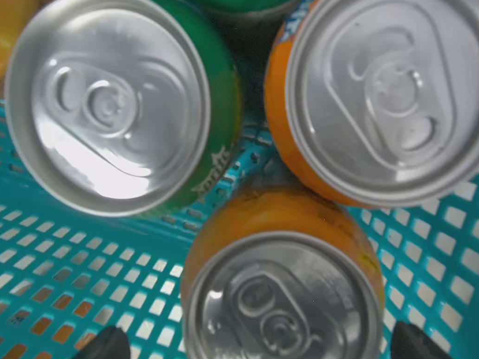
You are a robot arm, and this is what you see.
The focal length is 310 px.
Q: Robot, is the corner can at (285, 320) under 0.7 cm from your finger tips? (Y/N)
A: N
